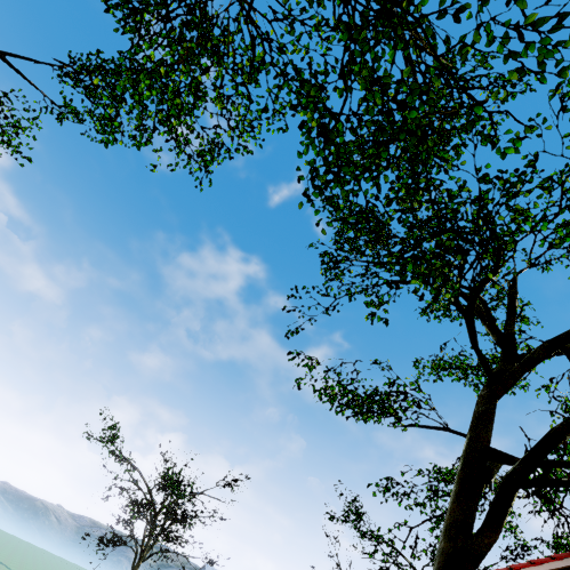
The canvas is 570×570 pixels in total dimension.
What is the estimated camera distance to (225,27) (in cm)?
1247

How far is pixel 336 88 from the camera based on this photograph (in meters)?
8.10

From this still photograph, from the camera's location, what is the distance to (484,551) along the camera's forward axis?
623cm

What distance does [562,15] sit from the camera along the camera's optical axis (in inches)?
266

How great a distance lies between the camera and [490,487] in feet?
42.2

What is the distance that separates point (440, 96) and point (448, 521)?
16425 millimetres

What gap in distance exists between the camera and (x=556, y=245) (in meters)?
7.80

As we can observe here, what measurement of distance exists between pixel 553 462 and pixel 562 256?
7.16 metres

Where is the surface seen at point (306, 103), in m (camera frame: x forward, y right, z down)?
(7.99, 0.44, -3.73)

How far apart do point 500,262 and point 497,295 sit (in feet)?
18.8

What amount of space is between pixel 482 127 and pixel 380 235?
10.3 ft

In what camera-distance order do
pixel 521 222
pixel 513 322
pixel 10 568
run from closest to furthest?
pixel 521 222 < pixel 513 322 < pixel 10 568

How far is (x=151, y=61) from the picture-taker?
11277mm

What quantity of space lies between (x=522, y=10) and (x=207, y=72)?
9.50m

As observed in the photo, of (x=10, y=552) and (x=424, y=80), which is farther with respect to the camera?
(x=10, y=552)

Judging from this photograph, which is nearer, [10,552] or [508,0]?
[508,0]

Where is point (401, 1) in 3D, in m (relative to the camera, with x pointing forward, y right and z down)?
(7.57, 2.23, -5.38)

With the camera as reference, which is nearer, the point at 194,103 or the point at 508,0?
the point at 508,0

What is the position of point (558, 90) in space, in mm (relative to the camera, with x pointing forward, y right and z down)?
(7591, 5309, -3725)

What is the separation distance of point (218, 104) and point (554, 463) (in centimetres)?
1355

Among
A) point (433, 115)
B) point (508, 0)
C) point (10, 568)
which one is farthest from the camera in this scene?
point (10, 568)

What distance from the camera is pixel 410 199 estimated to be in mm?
7099

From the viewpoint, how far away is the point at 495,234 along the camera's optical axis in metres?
8.77
